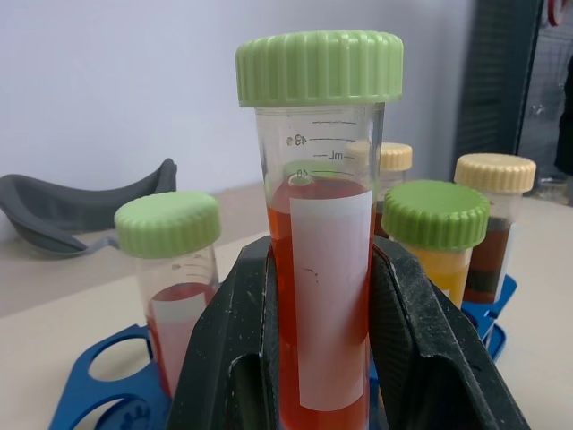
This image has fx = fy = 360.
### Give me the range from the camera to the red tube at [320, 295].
8.0 cm

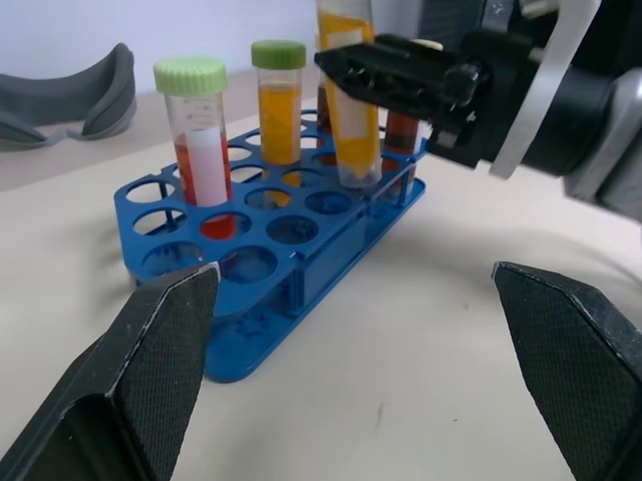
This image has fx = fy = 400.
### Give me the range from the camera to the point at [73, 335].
21.0 cm

